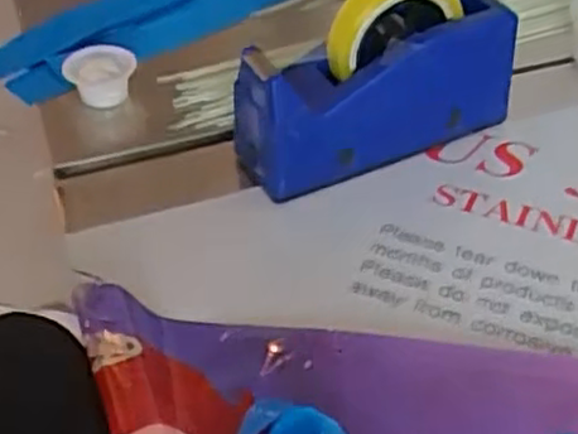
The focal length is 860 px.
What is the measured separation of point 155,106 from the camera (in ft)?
2.236

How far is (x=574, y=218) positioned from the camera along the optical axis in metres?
0.580

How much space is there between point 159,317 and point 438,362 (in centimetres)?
16.9

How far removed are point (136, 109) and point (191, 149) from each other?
63 millimetres

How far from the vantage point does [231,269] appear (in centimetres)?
55.6

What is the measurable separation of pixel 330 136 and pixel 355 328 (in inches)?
5.75

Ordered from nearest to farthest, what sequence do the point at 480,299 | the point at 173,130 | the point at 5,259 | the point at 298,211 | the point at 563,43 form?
1. the point at 480,299
2. the point at 298,211
3. the point at 173,130
4. the point at 563,43
5. the point at 5,259

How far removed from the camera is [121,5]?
29.53 inches

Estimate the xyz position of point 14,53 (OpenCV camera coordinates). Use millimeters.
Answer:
(-222, -133, 711)

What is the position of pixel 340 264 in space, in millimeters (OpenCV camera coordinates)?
(33, 31, 555)

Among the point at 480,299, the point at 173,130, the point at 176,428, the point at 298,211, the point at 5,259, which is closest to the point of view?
the point at 176,428

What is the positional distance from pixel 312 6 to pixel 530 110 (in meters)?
0.224

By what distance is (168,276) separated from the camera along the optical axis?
21.82 inches

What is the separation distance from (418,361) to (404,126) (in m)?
0.190

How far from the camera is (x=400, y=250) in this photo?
1.848 ft

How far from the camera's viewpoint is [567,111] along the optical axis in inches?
26.51

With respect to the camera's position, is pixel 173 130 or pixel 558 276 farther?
pixel 173 130

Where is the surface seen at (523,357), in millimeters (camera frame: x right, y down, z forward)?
(136, 82, 494)

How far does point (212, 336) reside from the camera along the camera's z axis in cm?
52.3

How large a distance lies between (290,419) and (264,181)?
21.6cm

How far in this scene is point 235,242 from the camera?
575mm

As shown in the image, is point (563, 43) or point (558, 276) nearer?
point (558, 276)
